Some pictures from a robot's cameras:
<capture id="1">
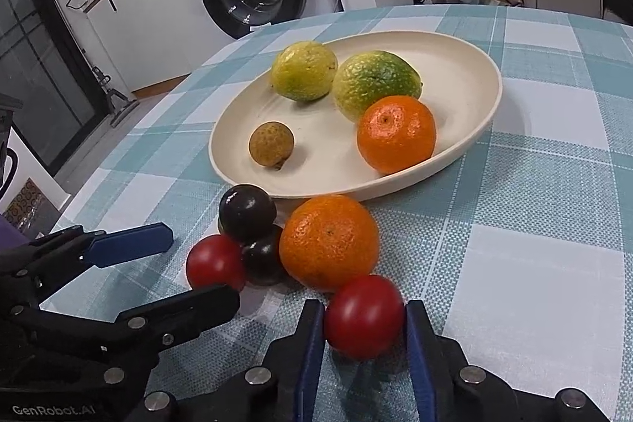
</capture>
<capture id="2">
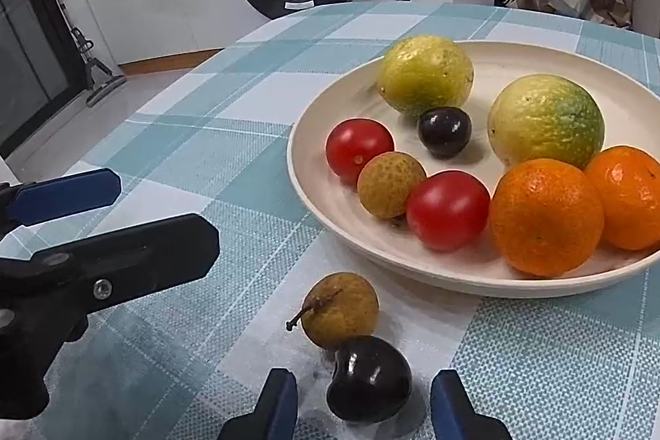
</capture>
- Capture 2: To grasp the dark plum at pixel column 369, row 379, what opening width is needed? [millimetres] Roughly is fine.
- 24 mm
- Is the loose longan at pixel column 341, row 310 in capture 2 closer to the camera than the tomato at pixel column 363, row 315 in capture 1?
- no
